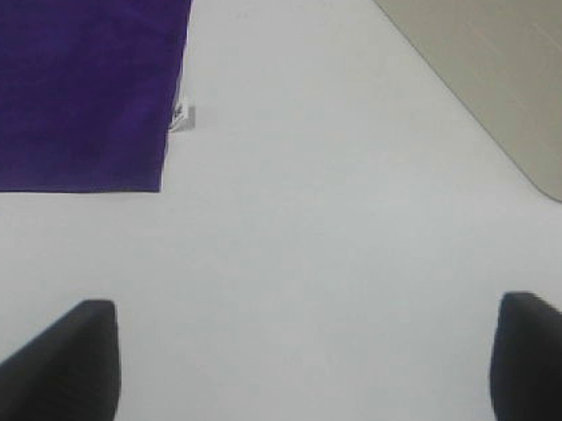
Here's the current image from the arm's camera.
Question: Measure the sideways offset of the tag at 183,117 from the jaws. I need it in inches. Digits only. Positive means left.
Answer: 3.1

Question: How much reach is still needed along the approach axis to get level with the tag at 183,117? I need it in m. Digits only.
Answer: 0.366

